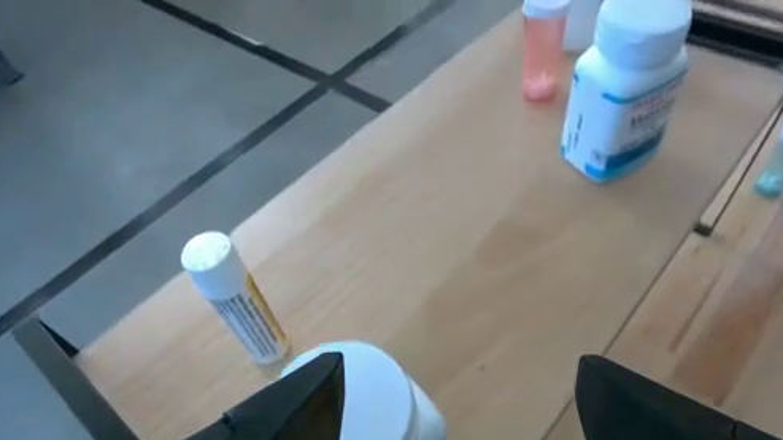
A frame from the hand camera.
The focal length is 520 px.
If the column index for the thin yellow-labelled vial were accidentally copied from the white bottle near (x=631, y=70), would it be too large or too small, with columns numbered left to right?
Too large.

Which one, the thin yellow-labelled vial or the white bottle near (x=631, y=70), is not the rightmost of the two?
The thin yellow-labelled vial.

